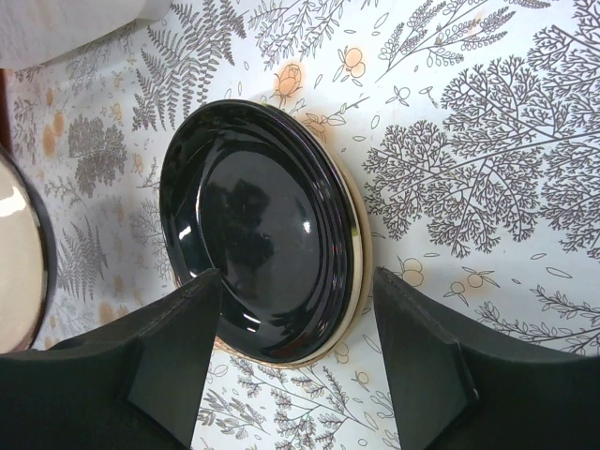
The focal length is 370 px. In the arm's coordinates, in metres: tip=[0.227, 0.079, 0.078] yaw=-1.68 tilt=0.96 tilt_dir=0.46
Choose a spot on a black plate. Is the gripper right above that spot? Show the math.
Black plate: at (257, 206)
Going straight down, the gripper lands at: (335, 265)
Offset right in the image ≈ -0.057 m
Offset up in the image ≈ 0.026 m
Image right, in the arm's axes = (cos(yaw), sin(yaw)) = (cos(-1.68), sin(-1.68)) = (-0.109, -0.994)
Image up, in the arm's axes = (-sin(yaw), cos(yaw)) = (0.994, -0.109)
Move = offset right · image right + offset up · image up = -0.057 · (-0.109, -0.994) + 0.026 · (0.994, -0.109) = (0.032, 0.054) m
Goal = tip + move = (0.227, 0.079) + (0.032, 0.054) = (0.259, 0.133) m
Distance to move = √(0.032² + 0.054²) = 0.063 m
Lined up (within 0.02 m)? 0.063 ≥ 0.02, so no
